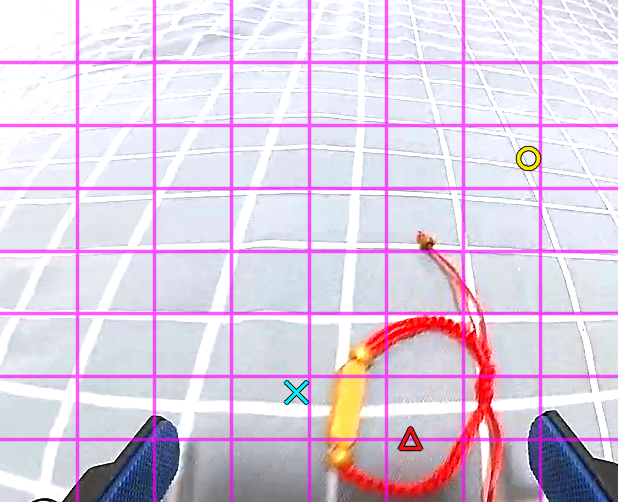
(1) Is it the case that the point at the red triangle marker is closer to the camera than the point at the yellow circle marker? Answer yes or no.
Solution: Yes.
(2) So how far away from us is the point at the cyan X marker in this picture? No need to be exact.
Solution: 14 centimetres.
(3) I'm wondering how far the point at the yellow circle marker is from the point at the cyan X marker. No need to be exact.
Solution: 20 centimetres.
